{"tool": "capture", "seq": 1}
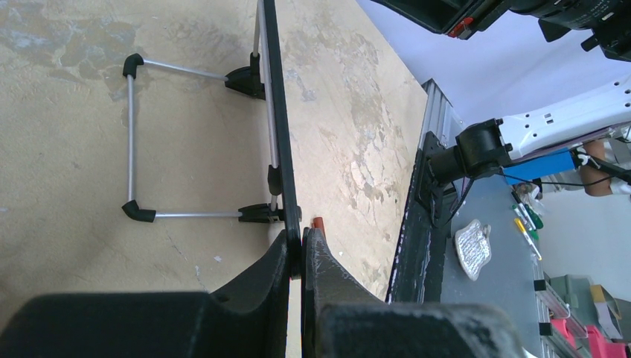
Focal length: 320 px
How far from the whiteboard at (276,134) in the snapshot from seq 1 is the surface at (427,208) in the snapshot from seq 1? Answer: Approx. 0.486 metres.
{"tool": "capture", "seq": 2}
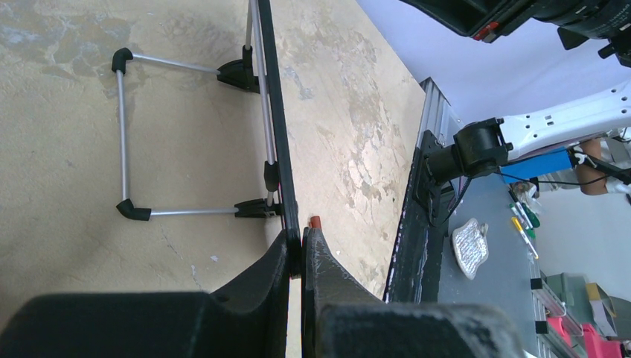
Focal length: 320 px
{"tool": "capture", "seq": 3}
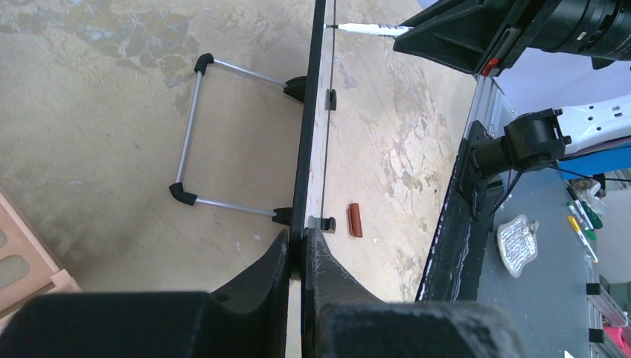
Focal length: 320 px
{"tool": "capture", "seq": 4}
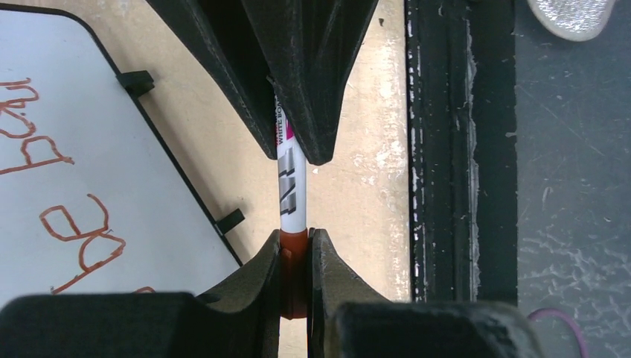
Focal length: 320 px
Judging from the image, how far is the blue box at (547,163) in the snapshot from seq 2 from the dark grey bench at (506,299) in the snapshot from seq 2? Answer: Approx. 0.306 metres.
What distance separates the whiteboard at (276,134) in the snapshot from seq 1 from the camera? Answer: Approx. 0.145 metres.
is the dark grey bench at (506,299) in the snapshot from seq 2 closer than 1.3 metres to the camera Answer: Yes.
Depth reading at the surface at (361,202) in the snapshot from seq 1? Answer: Approx. 0.471 metres.
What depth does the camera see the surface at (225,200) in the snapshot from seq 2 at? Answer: Approx. 0.322 metres.
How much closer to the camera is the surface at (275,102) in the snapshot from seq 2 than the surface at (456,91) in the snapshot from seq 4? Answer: 0.189 metres.
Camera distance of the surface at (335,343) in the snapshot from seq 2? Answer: Approx. 0.031 metres.
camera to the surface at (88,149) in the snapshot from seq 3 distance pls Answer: Approx. 0.254 metres.
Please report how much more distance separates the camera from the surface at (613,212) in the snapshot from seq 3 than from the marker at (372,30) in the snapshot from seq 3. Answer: Approx. 0.614 metres.
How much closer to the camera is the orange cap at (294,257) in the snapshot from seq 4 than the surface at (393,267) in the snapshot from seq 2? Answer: 0.346 metres.
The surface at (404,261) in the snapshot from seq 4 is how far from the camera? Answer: Approx. 0.337 metres.
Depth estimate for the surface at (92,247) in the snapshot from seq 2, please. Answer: Approx. 0.234 metres.
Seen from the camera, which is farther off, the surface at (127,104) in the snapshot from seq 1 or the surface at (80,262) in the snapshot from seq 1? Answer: The surface at (127,104) in the snapshot from seq 1.
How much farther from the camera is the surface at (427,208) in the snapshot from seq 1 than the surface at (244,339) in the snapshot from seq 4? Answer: 0.522 metres.
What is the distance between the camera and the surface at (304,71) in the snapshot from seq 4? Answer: Approx. 0.084 metres.
